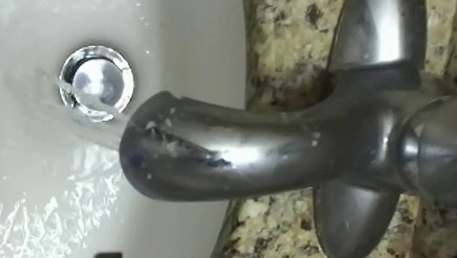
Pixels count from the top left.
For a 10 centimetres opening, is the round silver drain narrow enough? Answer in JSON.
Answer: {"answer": true}
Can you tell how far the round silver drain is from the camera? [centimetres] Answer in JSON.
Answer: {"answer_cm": 41.7}
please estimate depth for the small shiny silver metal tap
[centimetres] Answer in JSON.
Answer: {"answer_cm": 24.8}
